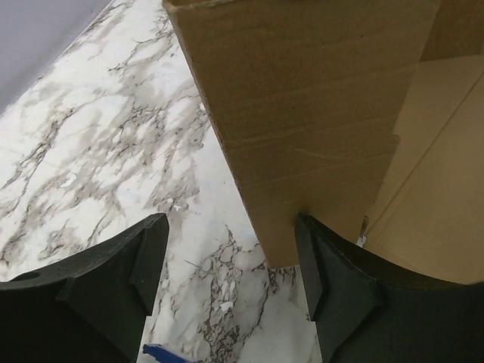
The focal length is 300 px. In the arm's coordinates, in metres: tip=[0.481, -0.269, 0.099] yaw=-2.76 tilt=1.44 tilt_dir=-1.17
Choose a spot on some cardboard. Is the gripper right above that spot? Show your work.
Cardboard: at (303, 81)
Where the gripper would land: (248, 266)
Offset right in the image ≈ 0.034 m
Offset up in the image ≈ 0.008 m
Image right, in the arm's axes = (cos(yaw), sin(yaw)) = (cos(-2.76), sin(-2.76)) = (-0.928, -0.372)
Image up, in the arm's axes = (-sin(yaw), cos(yaw)) = (0.372, -0.928)
Move = offset right × image right + offset up × image up = 0.034 × (-0.928, -0.372) + 0.008 × (0.372, -0.928) = (-0.029, -0.020) m
Target = tip + move = (0.481, -0.269) + (-0.029, -0.020) = (0.452, -0.289) m
Length of the move = √((-0.029)² + (-0.020)²) = 0.035 m
Lined up (within 0.02 m)? 0.035 ≥ 0.02, so no
